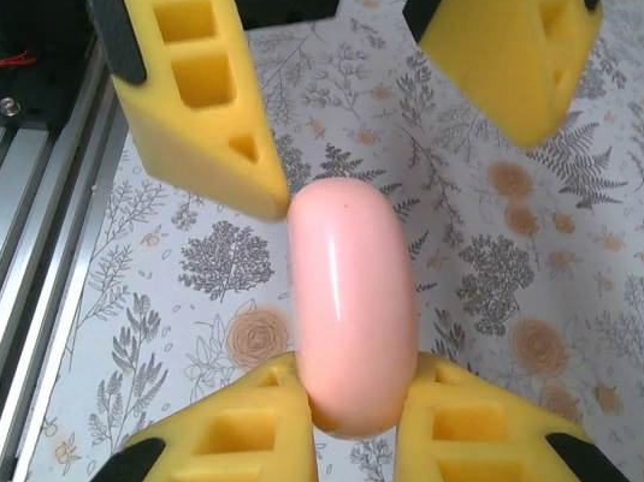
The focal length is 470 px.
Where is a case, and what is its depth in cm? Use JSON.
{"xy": [350, 301], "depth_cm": 7.0}
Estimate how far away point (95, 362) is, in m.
0.275
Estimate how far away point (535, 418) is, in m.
0.067
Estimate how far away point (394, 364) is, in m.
0.072
